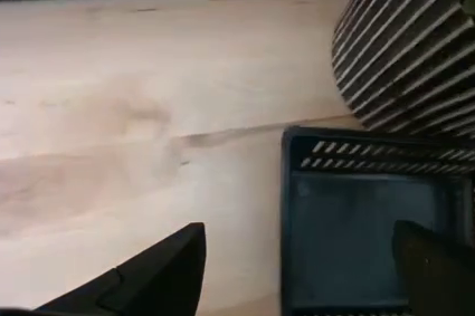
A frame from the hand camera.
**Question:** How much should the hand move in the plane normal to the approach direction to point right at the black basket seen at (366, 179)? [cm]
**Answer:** 5.6 centimetres right, 2.9 centimetres down

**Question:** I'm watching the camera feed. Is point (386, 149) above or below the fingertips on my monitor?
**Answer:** above

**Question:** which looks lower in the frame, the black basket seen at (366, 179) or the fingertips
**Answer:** the fingertips

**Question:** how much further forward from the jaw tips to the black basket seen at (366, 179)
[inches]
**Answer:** 5.1 inches

